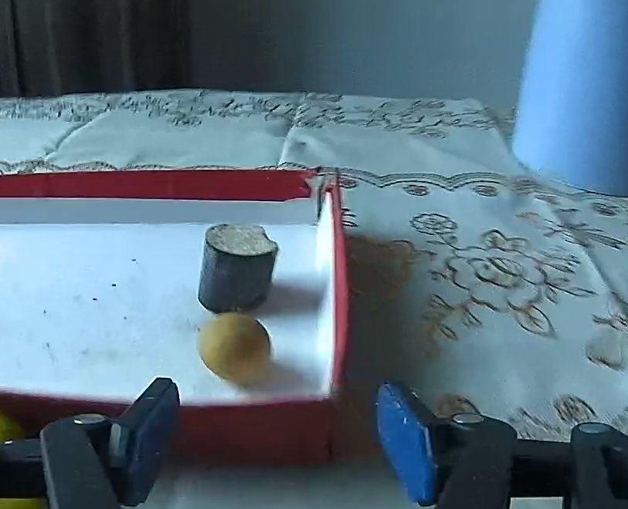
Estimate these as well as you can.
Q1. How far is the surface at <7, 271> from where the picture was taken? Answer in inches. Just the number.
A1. 11.6

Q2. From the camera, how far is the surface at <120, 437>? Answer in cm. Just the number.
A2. 9.1

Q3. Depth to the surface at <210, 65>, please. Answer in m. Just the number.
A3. 1.306

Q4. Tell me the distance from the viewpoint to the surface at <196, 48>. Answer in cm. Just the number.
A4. 130.1

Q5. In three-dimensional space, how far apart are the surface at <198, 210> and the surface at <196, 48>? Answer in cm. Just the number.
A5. 108.5

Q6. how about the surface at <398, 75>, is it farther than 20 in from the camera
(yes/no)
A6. Yes

